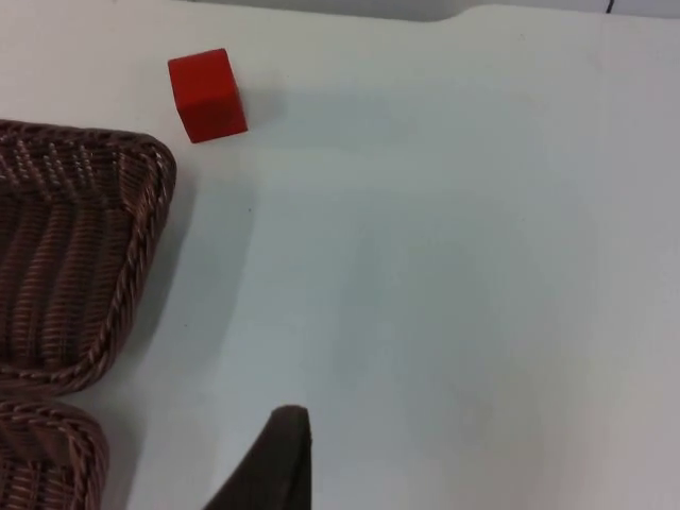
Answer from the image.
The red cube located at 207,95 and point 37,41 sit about 224 mm from each other.
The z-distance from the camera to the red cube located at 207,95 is 510 mm.
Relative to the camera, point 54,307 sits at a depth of 472 mm.
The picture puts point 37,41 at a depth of 616 mm.
